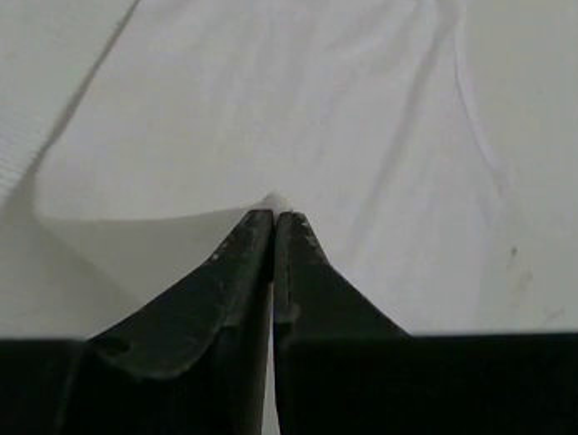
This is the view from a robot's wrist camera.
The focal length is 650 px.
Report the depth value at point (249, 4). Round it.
Approximately 38 centimetres

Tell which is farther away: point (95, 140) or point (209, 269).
Point (95, 140)

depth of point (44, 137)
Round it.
Approximately 29 centimetres

